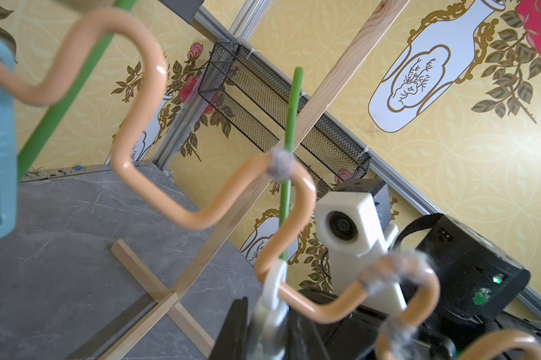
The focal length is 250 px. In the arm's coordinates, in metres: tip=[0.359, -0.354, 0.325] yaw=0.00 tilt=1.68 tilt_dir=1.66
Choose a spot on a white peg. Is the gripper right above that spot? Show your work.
White peg: at (269, 347)
Where the gripper would land: (263, 313)
Offset right in the image ≈ -0.002 m
Offset up in the image ≈ -0.016 m
Image right, in the arm's axes = (cos(yaw), sin(yaw)) = (cos(0.00), sin(0.00)) = (1.000, 0.000)
Image up, in the arm's axes = (-sin(yaw), cos(yaw)) = (0.000, 1.000)
Move = offset right · image right + offset up · image up = -0.002 · (1.000, 0.000) + (-0.016) · (0.000, 1.000) = (-0.002, -0.016) m
New position = tip + move = (0.359, -0.354) + (-0.002, -0.016) = (0.357, -0.370) m
Length of the move = √((-0.002)² + (-0.016)²) = 0.016 m
Lined up (within 0.02 m)? 0.016 < 0.02, so yes
